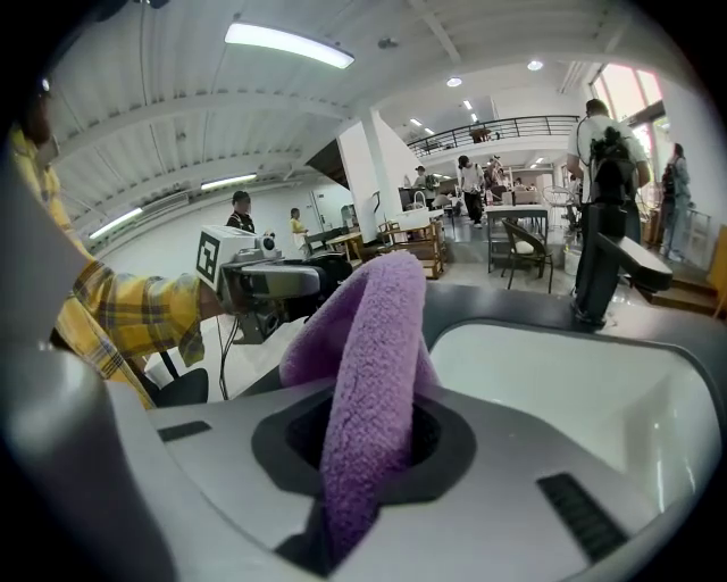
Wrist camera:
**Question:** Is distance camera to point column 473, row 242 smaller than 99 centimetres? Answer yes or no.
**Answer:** No.

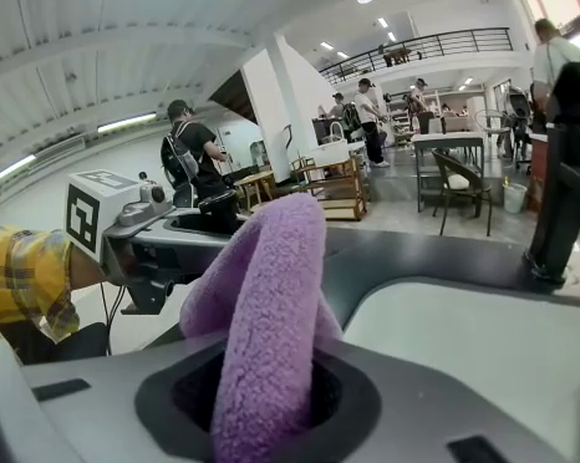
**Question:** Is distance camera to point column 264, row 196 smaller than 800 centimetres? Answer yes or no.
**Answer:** Yes.

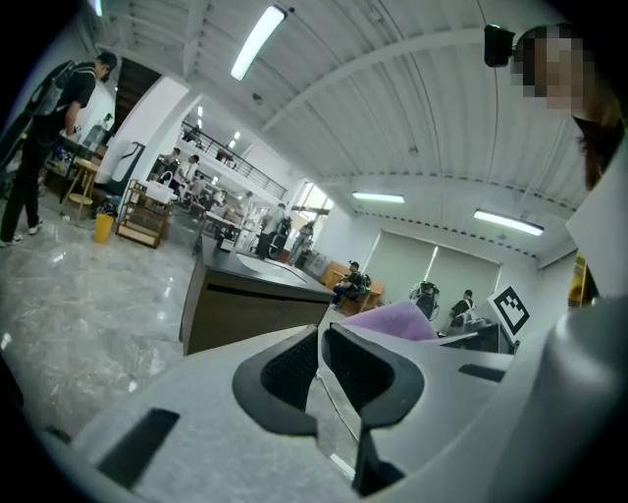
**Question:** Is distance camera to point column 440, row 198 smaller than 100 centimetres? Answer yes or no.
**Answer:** No.

